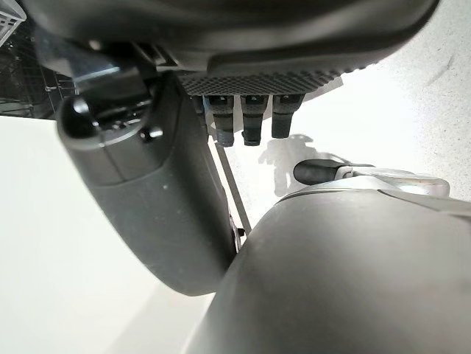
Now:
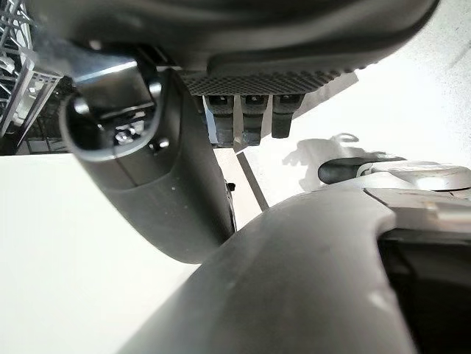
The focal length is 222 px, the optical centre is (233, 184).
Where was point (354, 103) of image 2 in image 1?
[336, 107]
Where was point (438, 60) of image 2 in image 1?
[418, 77]
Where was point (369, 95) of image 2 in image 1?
[351, 101]
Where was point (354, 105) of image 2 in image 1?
[336, 109]
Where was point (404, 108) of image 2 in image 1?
[381, 118]
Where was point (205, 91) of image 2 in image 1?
on the gripper
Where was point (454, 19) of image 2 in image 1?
[438, 39]
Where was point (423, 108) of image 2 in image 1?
[398, 120]
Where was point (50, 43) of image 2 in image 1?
on the gripper
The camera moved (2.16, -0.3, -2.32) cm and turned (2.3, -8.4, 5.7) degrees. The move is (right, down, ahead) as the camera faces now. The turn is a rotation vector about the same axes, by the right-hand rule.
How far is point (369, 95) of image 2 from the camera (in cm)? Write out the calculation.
In image 1: (351, 101)
Lens distortion: small
Without the rotation = (351, 101) rotated by (-2.3, 8.4, -5.7) degrees = (385, 90)
Disparity in x = 385 - 369 = 16 px
Pixels from centre = 385 - 233 = 152 px
Depth = (focal length * move right - pixels from centre * move ahead) / disparity = (222 * 2.16 - 152 * (-2.32)) / 16 = (479.52 - (-352.64)) / 16 = 832.16 / 16 = 52.0 cm
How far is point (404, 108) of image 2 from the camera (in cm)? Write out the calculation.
In image 1: (381, 118)
Lens distortion: small
Without the rotation = (381, 118) rotated by (-2.3, 8.4, -5.7) degrees = (423, 103)
Disparity in x = 423 - 404 = 19 px
Pixels from centre = 423 - 233 = 190 px
Depth = (focal length * move right - pixels from centre * move ahead) / disparity = (222 * 2.16 - 190 * (-2.32)) / 19 = (479.52 - (-440.8)) / 19 = 920.32 / 19 = 48.4 cm
